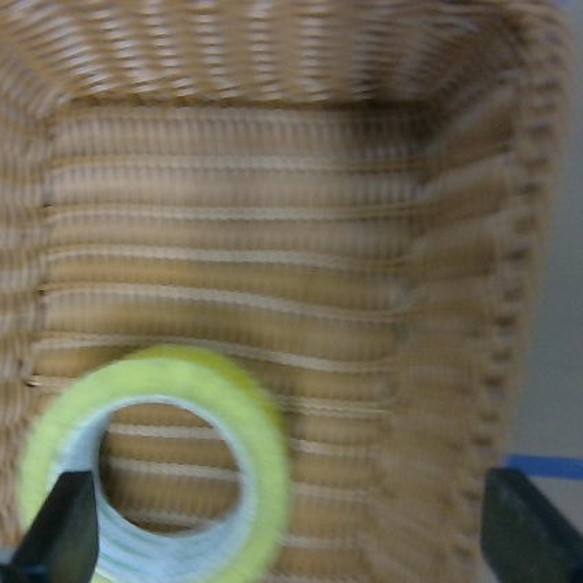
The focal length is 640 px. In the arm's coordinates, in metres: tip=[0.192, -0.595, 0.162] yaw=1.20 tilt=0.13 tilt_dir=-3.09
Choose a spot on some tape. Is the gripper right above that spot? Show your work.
Tape: pixel (153, 578)
Going straight down, the gripper lands at: (291, 384)
Gap right in the image ≈ -0.061 m
Gap up in the image ≈ -0.081 m
Image right, in the arm's axes = (cos(yaw), sin(yaw)) = (cos(1.20), sin(1.20)) = (0.362, 0.932)
Image up, in the arm's axes = (-sin(yaw), cos(yaw)) = (-0.932, 0.362)
Move = gap right × image right + gap up × image up = -0.061 × (0.362, 0.932) + (-0.081) × (-0.932, 0.362) = (0.053, -0.086) m
Target = tip + move = (0.192, -0.595) + (0.053, -0.086) = (0.245, -0.681) m
Distance to move = √(0.053² + (-0.086)²) = 0.101 m
Lined up (within 0.02 m)? 0.101 ≥ 0.02, so no
